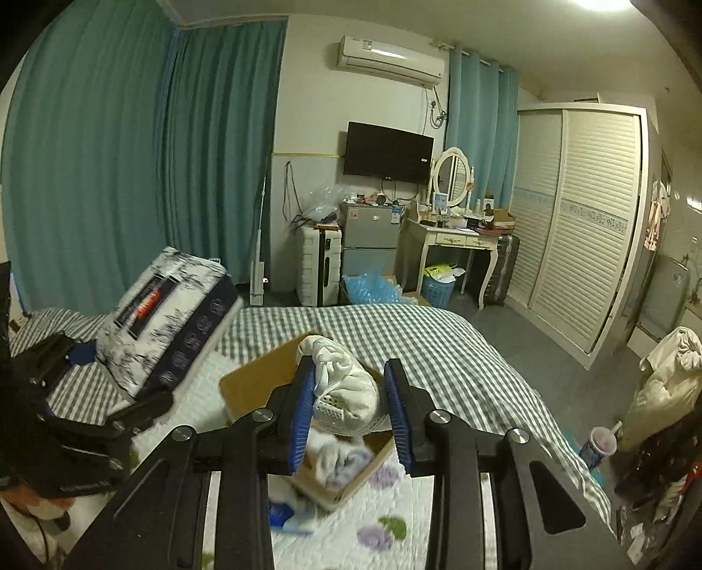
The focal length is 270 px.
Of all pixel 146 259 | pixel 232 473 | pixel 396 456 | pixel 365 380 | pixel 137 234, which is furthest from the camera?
pixel 146 259

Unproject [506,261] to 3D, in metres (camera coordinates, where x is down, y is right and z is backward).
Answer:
(-0.285, 1.389, -2.114)

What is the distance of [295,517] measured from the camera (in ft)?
0.808

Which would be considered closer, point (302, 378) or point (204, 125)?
point (302, 378)

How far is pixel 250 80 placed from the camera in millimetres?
1493

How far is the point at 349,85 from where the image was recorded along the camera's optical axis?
65.13 inches

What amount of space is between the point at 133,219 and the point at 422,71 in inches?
94.73

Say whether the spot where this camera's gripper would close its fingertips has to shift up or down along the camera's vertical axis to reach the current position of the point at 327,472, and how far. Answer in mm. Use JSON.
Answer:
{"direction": "down", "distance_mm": 164}

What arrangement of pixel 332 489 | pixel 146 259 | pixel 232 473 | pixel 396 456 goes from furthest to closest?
pixel 146 259, pixel 396 456, pixel 332 489, pixel 232 473

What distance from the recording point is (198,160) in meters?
1.693

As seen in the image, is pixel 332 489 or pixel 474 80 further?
pixel 474 80

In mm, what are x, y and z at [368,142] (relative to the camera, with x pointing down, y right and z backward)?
(-1154, 134, -1826)

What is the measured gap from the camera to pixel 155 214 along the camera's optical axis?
1.671 meters

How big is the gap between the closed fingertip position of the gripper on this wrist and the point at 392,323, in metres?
0.558

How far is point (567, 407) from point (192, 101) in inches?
133.15

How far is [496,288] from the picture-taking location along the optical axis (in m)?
2.223

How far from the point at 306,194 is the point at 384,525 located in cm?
206.2

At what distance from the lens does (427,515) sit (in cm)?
25.8

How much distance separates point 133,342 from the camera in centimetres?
13.4

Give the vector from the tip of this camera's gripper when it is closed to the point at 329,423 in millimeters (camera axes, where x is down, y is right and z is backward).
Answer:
(16, -10, 29)

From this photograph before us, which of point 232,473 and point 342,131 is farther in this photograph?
point 342,131

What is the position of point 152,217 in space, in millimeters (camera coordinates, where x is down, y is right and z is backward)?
(-594, -1533, -1621)

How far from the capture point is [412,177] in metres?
2.031

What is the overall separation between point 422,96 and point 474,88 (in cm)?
56.1

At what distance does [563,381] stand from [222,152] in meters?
2.968

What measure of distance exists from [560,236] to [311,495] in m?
2.413

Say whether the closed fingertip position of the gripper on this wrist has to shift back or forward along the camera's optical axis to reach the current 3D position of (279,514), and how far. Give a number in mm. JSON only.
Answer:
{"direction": "forward", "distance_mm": 118}
